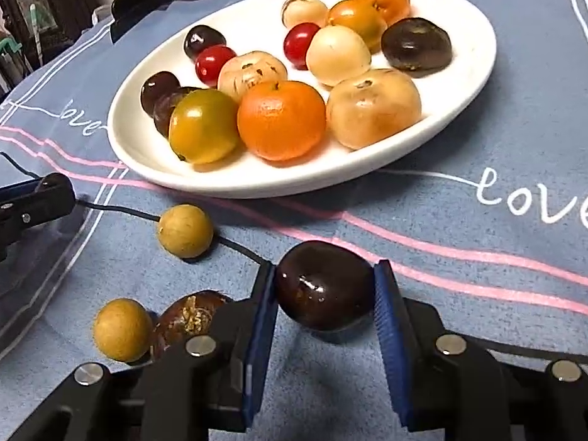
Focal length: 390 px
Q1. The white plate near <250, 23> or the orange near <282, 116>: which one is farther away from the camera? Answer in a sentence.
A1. Between the white plate near <250, 23> and the orange near <282, 116>, the object deeper in the scene is the white plate.

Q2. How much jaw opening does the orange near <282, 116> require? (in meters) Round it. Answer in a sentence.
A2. To fit around the orange near <282, 116>, the fingers should spread 0.04 meters.

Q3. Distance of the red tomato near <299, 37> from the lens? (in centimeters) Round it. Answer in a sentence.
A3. From the lens, the red tomato near <299, 37> is about 25 centimeters away.

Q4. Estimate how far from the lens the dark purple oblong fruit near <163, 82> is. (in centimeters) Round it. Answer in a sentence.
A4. Along the camera's viewing axis, the dark purple oblong fruit near <163, 82> is 24 centimeters out.

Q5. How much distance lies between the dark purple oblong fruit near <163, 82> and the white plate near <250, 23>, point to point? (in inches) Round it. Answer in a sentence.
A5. The 3D distance between the dark purple oblong fruit near <163, 82> and the white plate near <250, 23> comes to 5 inches.

